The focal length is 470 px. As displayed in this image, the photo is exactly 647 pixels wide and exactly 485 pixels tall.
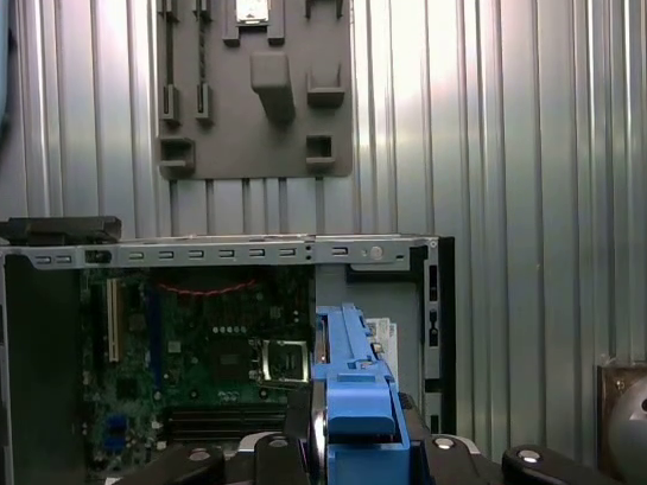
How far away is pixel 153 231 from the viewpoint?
20.06 inches

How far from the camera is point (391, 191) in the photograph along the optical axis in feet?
1.678

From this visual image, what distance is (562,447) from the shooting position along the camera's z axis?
1.716ft

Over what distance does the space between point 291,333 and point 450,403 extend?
0.644 ft

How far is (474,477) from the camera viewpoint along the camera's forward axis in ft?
0.323

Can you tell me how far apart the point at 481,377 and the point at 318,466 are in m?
0.445

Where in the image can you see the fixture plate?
(251, 76)

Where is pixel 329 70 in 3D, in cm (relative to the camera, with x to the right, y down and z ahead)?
(0.6, -18.4, 49.8)

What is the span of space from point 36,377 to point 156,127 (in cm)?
27.3

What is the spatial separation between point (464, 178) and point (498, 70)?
0.123m

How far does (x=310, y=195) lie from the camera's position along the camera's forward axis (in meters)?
0.510

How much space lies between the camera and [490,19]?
0.508 metres

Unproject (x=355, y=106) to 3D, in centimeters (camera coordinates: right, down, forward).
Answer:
(3.5, -14.8, 50.8)

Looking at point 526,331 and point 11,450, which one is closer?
point 11,450

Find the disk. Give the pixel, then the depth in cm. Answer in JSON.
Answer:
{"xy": [353, 401], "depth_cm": 12.5}

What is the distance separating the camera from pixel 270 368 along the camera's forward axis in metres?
0.496

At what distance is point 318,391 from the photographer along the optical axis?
144 mm

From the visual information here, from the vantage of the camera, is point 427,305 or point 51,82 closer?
point 427,305

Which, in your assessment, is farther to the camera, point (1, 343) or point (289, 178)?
point (289, 178)
